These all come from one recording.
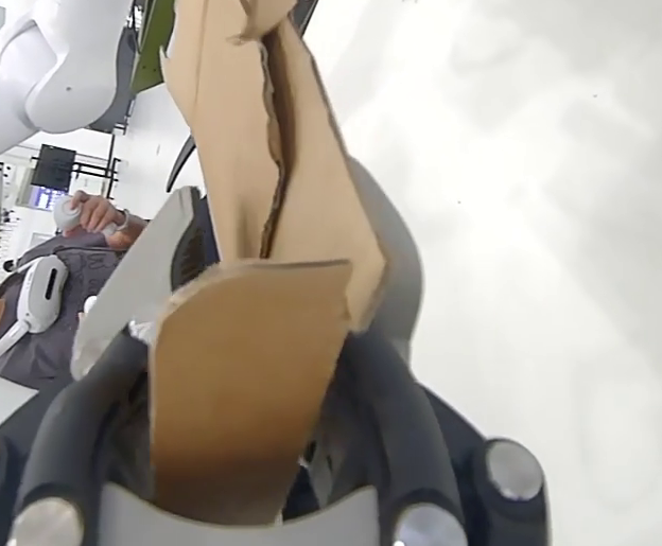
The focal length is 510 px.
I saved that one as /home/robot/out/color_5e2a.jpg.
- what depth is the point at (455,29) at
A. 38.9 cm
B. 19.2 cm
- A. 38.9 cm
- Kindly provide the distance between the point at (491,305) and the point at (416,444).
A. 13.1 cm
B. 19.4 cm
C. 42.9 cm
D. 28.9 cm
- D. 28.9 cm
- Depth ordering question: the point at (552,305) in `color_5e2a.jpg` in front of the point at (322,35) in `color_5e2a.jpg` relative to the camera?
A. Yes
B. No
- A. Yes
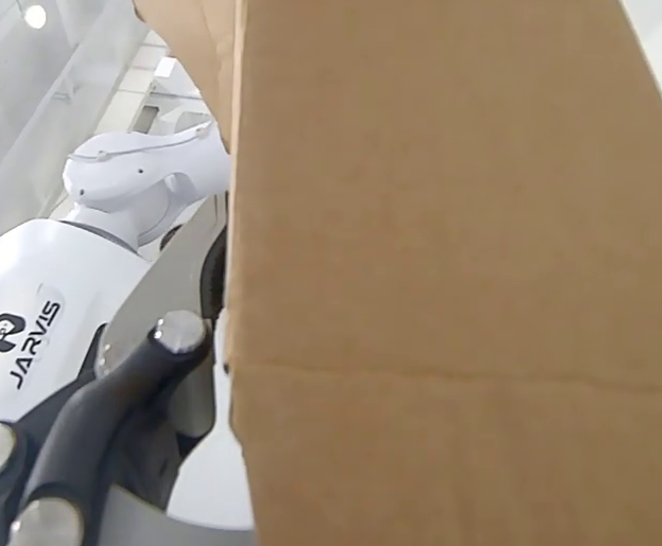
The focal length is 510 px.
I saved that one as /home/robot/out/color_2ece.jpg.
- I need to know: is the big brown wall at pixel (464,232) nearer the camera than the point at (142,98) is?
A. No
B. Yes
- B. Yes
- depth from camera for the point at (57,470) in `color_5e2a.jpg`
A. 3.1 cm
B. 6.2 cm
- B. 6.2 cm
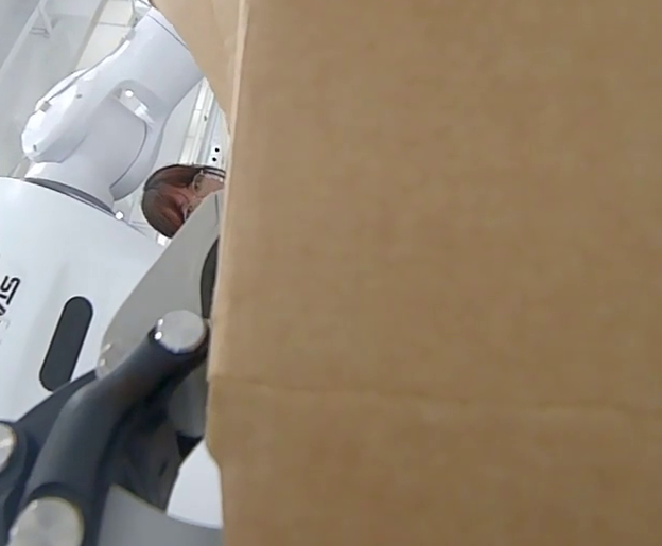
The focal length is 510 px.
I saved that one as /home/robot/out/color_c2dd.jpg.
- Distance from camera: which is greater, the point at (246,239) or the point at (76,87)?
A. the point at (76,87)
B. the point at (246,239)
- A. the point at (76,87)
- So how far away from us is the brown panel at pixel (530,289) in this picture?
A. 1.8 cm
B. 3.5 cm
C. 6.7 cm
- C. 6.7 cm
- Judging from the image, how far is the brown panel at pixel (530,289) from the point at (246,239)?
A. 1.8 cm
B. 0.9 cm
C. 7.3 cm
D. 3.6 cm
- D. 3.6 cm
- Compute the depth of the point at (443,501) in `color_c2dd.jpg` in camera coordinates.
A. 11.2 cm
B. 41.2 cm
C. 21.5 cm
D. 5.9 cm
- D. 5.9 cm
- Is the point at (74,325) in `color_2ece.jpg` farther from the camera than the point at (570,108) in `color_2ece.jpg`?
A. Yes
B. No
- A. Yes
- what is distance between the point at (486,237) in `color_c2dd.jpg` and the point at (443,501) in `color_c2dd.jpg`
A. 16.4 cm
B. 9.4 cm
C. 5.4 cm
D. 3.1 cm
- D. 3.1 cm
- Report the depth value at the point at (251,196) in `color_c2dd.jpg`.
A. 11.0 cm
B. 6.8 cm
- B. 6.8 cm
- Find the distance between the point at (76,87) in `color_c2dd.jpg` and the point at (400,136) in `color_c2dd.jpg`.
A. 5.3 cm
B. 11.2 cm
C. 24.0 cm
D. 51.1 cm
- D. 51.1 cm
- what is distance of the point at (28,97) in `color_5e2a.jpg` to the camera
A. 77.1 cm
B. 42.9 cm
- B. 42.9 cm
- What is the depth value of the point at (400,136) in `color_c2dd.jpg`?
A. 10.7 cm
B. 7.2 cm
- B. 7.2 cm
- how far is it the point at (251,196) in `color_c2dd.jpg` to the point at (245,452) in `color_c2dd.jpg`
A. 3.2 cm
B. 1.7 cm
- A. 3.2 cm
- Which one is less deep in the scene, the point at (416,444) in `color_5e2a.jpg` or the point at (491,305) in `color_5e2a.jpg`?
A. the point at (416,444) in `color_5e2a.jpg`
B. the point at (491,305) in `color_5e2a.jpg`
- A. the point at (416,444) in `color_5e2a.jpg`
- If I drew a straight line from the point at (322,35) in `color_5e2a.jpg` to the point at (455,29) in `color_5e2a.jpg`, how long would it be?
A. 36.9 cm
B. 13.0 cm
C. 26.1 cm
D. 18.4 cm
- C. 26.1 cm
